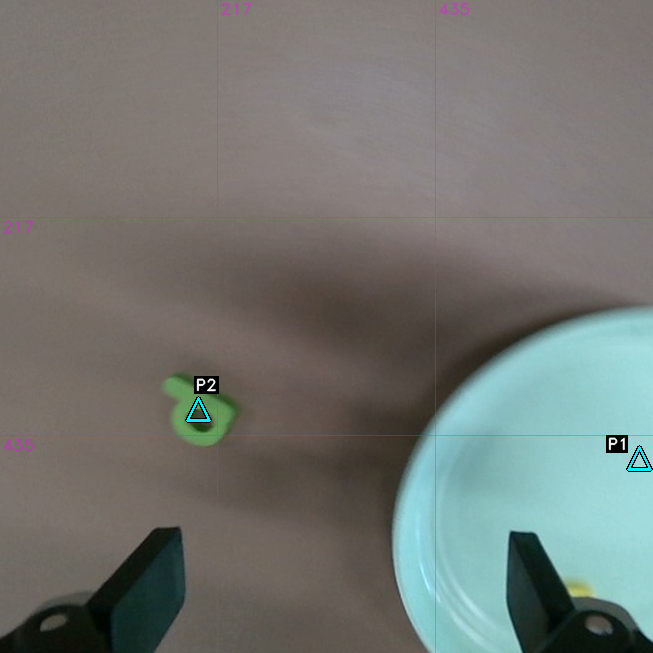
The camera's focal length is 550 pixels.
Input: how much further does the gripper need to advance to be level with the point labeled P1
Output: approx. 7.7 centimetres
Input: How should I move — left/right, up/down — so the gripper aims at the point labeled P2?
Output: left by 7.0 centimetres / up by 2.3 centimetres
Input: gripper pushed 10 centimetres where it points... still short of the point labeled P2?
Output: no
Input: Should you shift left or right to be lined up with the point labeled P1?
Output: right
